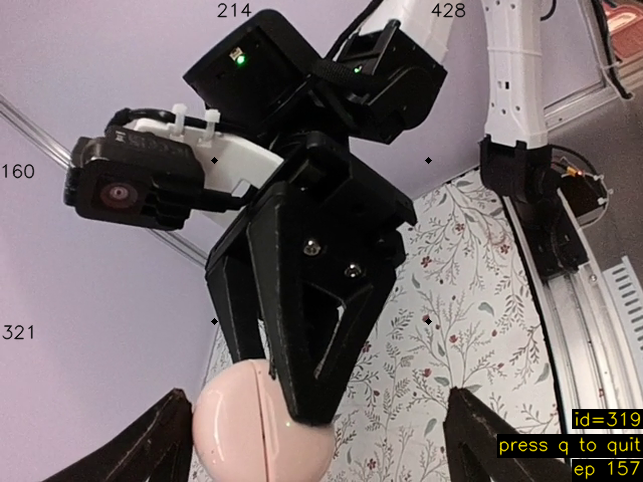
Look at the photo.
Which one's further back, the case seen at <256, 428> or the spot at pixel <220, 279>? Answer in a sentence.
Seen from the camera, of the case seen at <256, 428> and the spot at pixel <220, 279> the further one is the spot at pixel <220, 279>.
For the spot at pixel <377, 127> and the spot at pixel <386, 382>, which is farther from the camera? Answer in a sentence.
In this photo, of the spot at pixel <377, 127> and the spot at pixel <386, 382>, the more distant one is the spot at pixel <386, 382>.
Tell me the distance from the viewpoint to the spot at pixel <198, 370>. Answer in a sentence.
The distance from the camera to the spot at pixel <198, 370> is 76.3 cm.
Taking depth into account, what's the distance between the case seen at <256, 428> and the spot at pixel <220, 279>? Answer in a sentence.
Taking depth into account, the case seen at <256, 428> and the spot at pixel <220, 279> are 7.3 cm apart.
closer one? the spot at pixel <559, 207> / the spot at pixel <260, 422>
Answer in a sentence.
In the depth comparison of the spot at pixel <559, 207> and the spot at pixel <260, 422>, the closer one is the spot at pixel <260, 422>.
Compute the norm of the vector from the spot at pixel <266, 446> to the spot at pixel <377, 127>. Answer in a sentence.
The 3D distance between the spot at pixel <266, 446> and the spot at pixel <377, 127> comes to 18.9 cm.
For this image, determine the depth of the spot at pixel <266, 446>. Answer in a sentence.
The spot at pixel <266, 446> sits 8.8 cm from the camera.
